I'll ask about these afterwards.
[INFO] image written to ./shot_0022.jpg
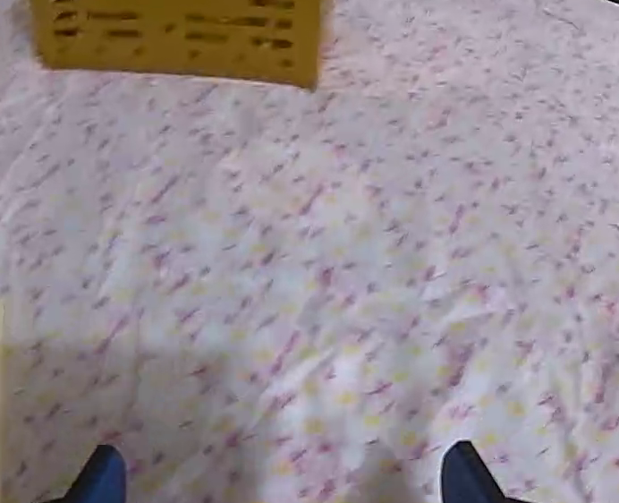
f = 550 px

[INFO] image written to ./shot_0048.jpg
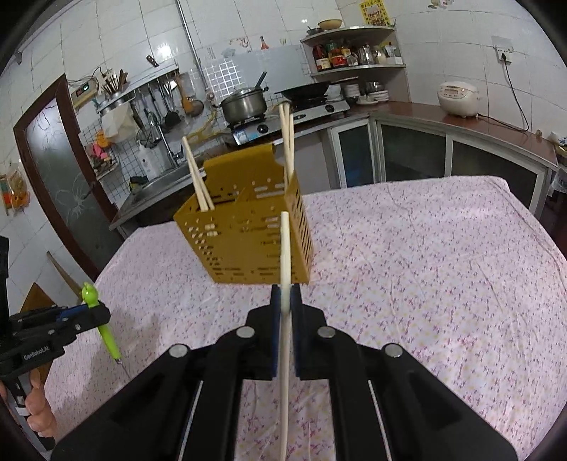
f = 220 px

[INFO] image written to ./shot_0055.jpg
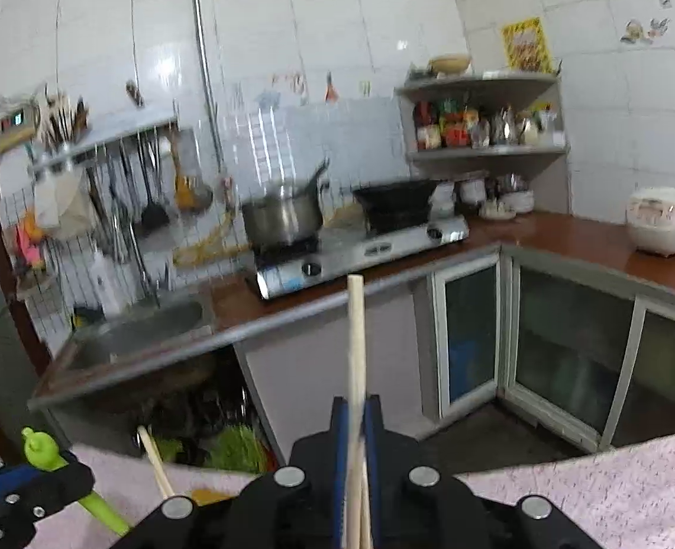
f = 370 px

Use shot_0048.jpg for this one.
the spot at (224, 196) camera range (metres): 0.308
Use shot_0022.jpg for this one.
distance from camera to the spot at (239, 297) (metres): 0.179
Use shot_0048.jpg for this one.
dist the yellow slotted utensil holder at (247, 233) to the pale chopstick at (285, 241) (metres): 0.122
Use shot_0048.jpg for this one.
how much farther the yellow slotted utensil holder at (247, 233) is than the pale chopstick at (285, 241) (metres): 0.114
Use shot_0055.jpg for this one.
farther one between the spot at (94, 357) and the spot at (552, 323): spot at (552, 323)
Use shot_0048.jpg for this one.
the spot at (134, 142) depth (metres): 1.098
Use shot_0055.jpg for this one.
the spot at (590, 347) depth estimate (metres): 0.922
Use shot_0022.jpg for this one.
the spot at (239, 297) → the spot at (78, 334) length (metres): 0.054
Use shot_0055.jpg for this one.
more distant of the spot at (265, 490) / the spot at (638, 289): spot at (638, 289)
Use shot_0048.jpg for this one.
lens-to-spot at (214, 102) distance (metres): 1.163
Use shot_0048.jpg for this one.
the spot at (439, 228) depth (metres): 0.280
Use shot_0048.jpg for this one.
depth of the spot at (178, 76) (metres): 0.988
